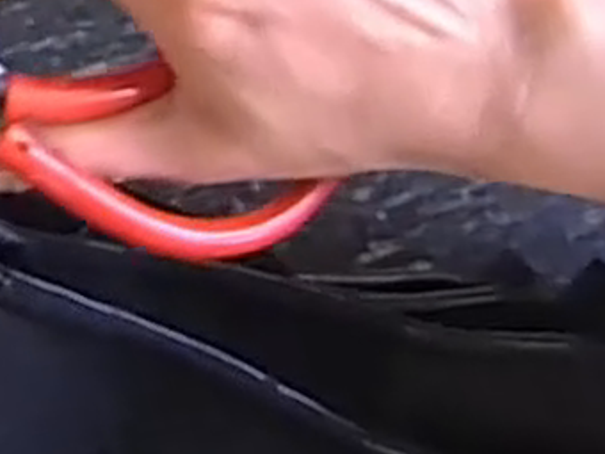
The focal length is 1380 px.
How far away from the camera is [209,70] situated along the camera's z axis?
0.313 m

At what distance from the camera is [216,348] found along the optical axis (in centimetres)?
39.7

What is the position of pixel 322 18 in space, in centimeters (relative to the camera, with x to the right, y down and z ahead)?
(0.5, -4.7, 31.2)

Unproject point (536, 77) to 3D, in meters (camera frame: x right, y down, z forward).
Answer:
(0.053, -0.035, 0.332)

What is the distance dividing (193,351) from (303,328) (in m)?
0.033

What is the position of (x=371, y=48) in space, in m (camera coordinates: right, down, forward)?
(0.015, -0.040, 0.318)

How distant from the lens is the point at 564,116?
0.337m

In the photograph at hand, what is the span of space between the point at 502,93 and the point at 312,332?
4.24 inches

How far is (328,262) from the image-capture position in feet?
1.529

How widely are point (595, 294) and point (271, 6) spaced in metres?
0.173

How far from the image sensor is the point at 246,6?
0.302 m

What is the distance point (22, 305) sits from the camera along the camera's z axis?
14.29 inches

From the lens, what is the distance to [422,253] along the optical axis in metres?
0.471

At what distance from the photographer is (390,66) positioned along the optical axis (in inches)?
12.64

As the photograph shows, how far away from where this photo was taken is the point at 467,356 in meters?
0.419

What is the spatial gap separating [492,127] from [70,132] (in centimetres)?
9.8
